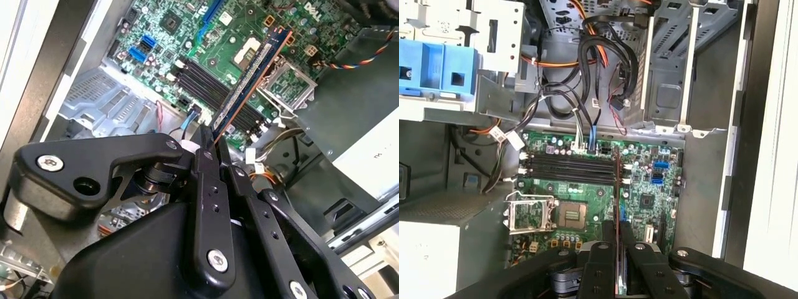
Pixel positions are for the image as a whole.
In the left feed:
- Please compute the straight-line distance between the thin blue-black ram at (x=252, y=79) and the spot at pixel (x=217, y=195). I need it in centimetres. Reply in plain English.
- The spot at pixel (x=217, y=195) lies at a distance from the thin blue-black ram at (x=252, y=79) of about 7.3 cm.
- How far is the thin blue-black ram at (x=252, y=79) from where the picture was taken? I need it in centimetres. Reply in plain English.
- The thin blue-black ram at (x=252, y=79) sits 13.3 cm from the camera.
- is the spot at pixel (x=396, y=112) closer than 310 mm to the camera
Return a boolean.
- true
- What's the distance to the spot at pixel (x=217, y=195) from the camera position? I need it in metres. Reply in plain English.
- The distance from the camera to the spot at pixel (x=217, y=195) is 0.091 m.
